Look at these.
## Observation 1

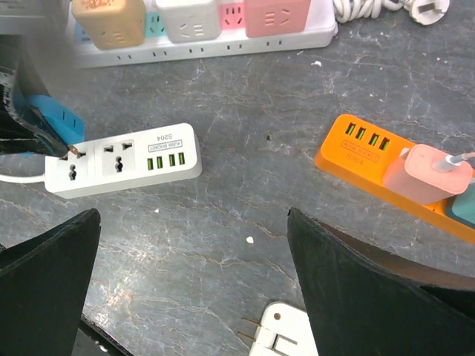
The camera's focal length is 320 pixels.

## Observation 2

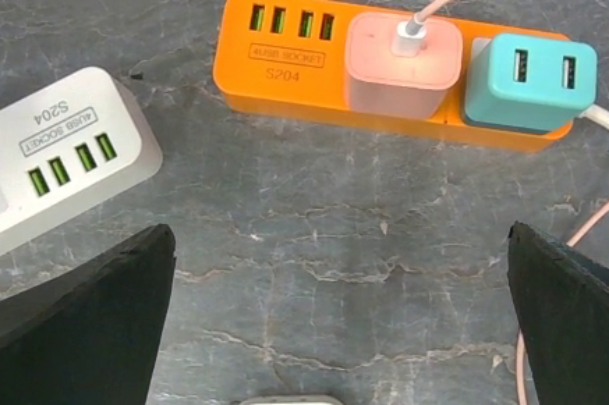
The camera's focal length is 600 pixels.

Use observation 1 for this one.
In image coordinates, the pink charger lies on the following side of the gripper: right.
